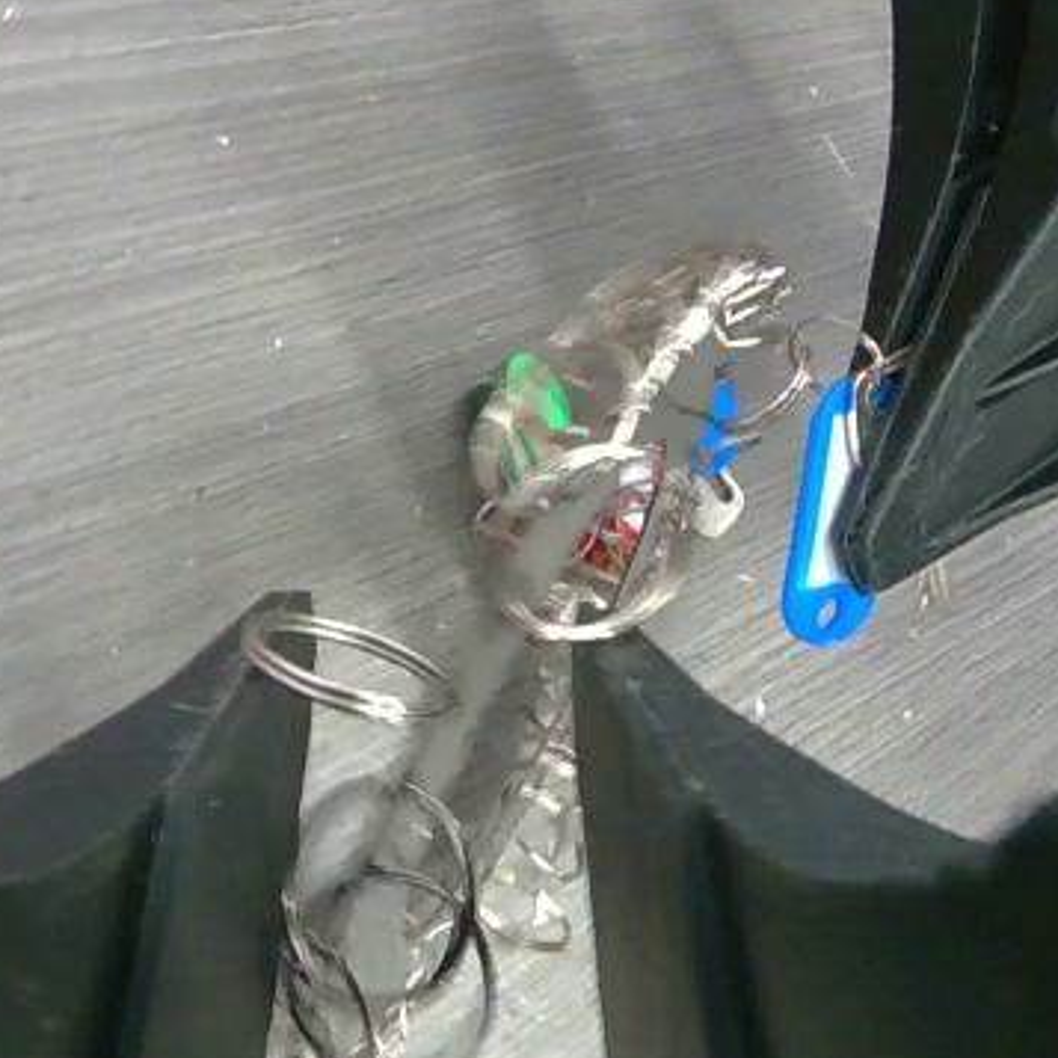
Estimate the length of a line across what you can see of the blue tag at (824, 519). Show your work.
Real span ≈ 4.3 cm
Edges: (818, 398), (831, 643)
Apparent span = √((831 - 818)² + (643 - 398)²) = 245 px
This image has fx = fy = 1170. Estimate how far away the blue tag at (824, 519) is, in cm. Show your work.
Depth = focal length · real span / apparent span = 1170 · 4.3 / 245 = 20.5 cm
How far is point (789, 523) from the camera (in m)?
0.312
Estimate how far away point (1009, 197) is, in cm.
18.7
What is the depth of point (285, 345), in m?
0.264
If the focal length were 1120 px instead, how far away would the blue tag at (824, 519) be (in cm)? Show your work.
Depth = focal length · real span / apparent span = 1120 · 4.3 / 245 = 19.7 cm
